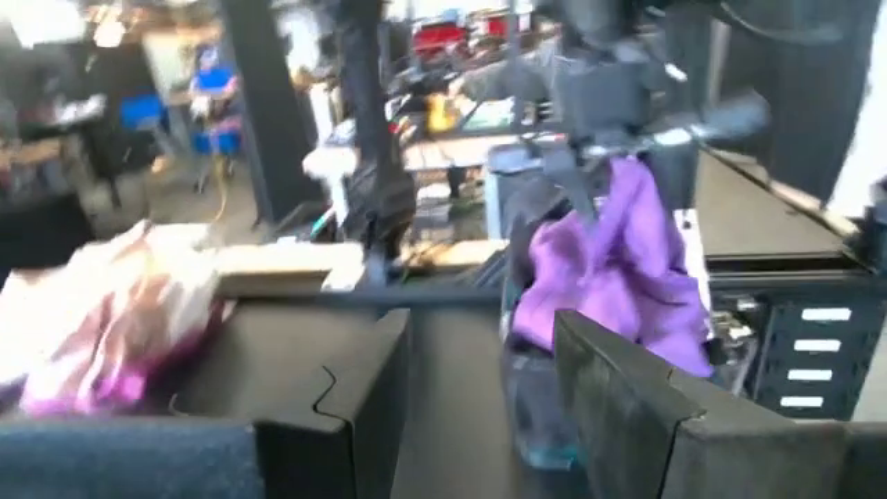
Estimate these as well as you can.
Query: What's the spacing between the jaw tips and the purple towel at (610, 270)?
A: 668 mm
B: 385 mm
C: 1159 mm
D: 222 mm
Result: D
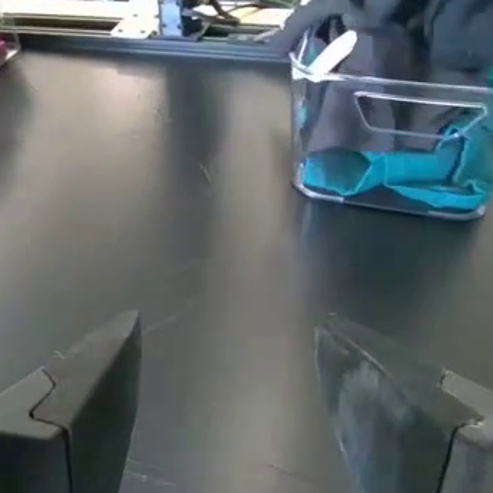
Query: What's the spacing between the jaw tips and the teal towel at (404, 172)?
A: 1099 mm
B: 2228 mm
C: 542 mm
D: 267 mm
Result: D
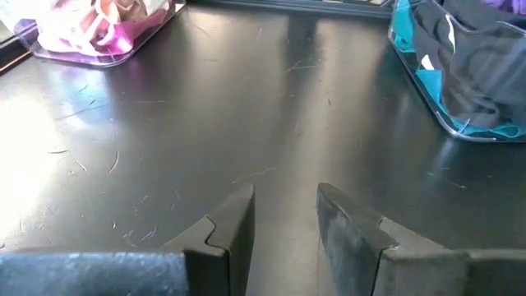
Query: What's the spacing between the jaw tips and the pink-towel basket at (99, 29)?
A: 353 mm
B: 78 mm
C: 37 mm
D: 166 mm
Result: A
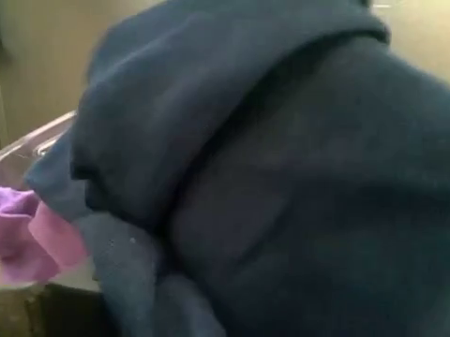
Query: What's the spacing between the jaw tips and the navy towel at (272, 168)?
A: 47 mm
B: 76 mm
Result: A
